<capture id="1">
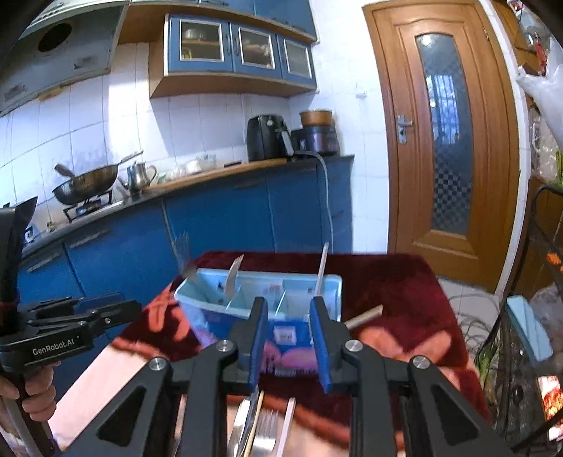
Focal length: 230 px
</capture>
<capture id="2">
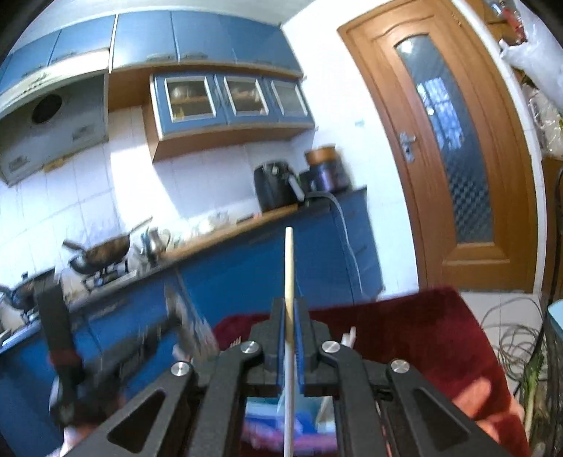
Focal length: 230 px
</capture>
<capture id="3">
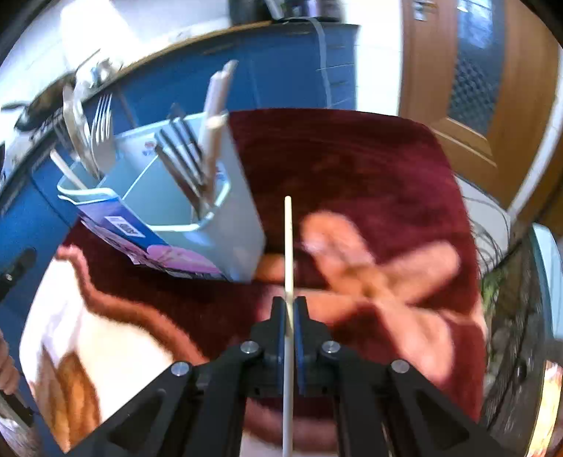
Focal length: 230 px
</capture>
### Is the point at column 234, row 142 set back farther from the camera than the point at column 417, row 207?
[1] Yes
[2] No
[1]

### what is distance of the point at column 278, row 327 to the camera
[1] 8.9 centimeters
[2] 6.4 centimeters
[1]

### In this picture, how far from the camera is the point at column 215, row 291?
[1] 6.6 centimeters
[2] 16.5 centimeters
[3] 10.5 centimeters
[2]

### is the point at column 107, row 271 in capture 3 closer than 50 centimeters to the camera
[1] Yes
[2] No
[1]

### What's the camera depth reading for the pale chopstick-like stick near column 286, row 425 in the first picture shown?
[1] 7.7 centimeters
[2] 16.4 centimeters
[2]

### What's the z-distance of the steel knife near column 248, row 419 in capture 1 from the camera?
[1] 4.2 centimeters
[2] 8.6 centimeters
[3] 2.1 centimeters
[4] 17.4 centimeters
[4]

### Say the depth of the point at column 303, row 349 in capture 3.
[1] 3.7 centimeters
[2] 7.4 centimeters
[2]

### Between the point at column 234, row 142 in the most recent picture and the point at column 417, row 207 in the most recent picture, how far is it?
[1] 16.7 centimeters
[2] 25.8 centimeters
[2]

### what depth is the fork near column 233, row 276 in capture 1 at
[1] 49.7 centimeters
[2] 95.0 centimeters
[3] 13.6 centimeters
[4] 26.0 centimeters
[4]

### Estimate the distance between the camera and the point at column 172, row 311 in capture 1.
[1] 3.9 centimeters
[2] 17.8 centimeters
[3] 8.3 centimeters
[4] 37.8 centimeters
[4]

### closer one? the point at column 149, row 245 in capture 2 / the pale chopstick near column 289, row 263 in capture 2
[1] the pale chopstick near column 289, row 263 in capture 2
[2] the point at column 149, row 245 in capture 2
[1]

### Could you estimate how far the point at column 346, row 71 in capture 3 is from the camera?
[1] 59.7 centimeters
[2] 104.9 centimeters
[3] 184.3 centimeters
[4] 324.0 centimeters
[2]

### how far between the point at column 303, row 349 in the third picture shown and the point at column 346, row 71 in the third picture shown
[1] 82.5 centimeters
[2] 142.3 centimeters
[2]

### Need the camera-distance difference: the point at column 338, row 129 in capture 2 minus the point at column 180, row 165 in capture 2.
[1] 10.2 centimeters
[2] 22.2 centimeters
[2]

